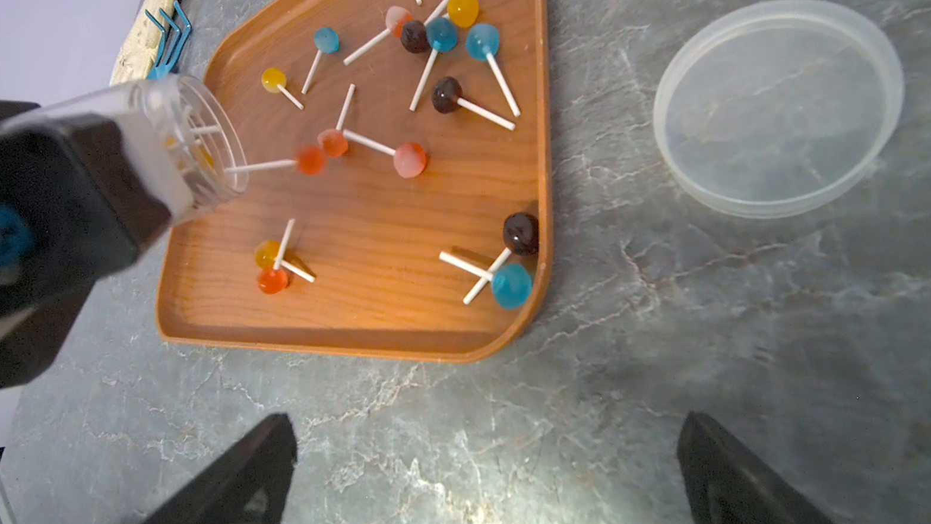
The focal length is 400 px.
> Drag the lid horizontally toward the nearest side edge of the frame. Which of its sides is at the front, left or right?
Options: right | left
right
> Turning the photo upside down by spinning it 180 degrees, on which side would the lid appear, left or right?
Options: right | left
left
